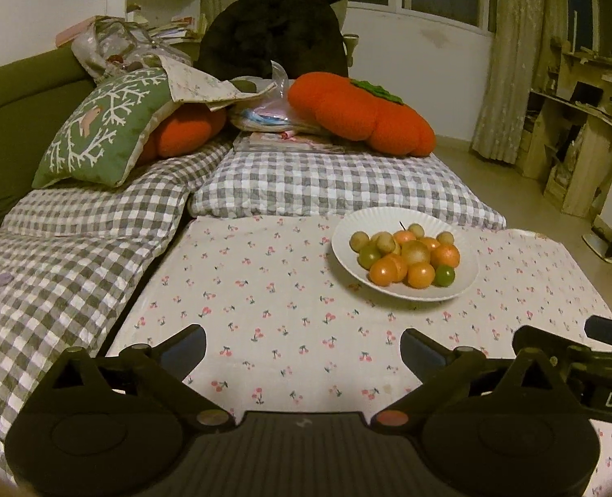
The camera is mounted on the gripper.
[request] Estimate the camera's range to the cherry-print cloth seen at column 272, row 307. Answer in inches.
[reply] 14.4 in
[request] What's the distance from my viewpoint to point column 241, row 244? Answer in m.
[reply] 0.462 m
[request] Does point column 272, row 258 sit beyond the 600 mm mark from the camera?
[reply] No
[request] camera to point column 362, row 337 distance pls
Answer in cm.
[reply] 32.9 cm
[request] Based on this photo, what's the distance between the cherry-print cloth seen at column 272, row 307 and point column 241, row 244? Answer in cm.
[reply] 13.8 cm
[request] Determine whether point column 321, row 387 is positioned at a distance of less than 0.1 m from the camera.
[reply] No
